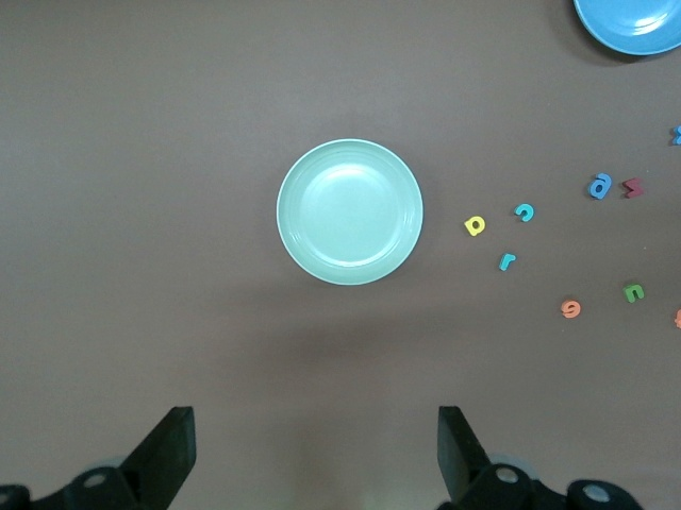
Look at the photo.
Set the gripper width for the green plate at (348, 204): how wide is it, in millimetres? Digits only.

196

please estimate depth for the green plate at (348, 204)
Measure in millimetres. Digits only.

573

